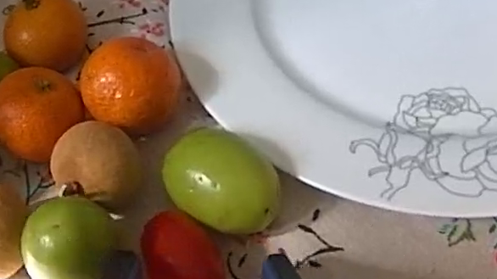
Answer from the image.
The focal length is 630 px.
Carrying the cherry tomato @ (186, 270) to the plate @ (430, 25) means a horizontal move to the right in the frame.
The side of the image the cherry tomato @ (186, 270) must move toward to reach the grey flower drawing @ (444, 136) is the right.
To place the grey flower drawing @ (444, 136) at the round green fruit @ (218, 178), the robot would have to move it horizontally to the left in the image.
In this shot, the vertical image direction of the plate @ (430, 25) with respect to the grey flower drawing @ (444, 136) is up.
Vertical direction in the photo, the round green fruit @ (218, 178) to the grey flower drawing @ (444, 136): up.
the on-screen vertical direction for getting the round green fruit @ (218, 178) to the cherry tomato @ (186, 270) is down
